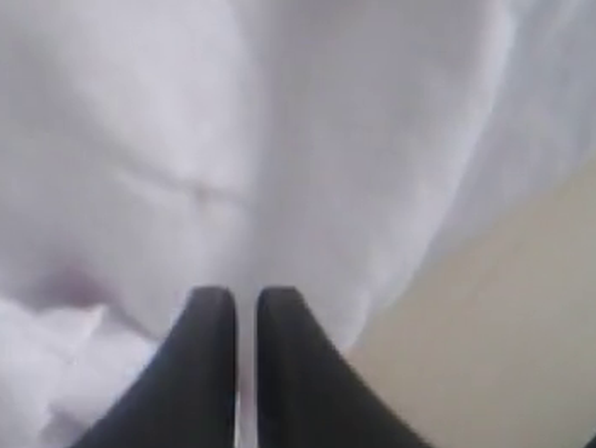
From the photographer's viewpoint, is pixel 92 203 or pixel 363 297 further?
pixel 363 297

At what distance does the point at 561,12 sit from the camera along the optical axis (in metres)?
0.219

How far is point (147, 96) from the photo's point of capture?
7.18 inches

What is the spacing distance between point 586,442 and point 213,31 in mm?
191

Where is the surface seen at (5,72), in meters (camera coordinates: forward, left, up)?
(0.169, 0.060, 0.031)

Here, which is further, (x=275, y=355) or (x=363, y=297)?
(x=363, y=297)

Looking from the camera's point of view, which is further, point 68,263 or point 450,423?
point 450,423

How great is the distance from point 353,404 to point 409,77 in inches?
5.11

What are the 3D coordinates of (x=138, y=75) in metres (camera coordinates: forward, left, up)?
(0.180, 0.035, 0.032)

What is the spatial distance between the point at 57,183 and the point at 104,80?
25 mm

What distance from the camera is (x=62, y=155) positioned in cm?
17.9

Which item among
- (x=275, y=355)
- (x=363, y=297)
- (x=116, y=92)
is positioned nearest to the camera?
(x=275, y=355)

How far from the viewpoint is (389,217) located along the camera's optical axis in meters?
0.220

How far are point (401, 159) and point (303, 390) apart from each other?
12.8 centimetres

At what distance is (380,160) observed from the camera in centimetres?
21.3

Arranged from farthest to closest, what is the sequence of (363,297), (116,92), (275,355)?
(363,297)
(116,92)
(275,355)

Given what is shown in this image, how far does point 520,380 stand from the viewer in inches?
10.31

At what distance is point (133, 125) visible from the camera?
0.183 metres

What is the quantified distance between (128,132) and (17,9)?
0.035 m

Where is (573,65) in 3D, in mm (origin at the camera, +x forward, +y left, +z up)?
(226, -73, 42)

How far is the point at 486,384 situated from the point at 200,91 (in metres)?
0.130

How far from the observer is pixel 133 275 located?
19.6cm

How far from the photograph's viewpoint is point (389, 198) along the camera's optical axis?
21.8 cm
